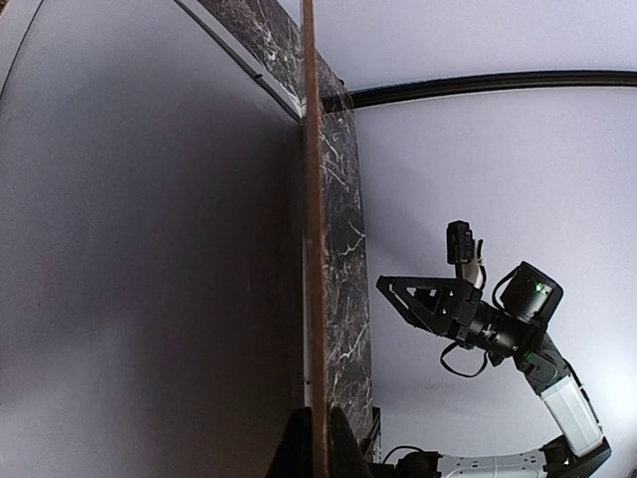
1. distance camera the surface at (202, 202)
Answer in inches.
9.0 inches
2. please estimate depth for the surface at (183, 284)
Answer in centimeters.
20.5 centimeters
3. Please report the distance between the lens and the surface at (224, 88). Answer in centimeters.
25.6 centimeters
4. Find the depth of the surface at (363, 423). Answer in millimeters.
590 millimeters
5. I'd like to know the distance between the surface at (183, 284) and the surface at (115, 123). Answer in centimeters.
10.6 centimeters
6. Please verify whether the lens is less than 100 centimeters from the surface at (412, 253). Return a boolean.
true
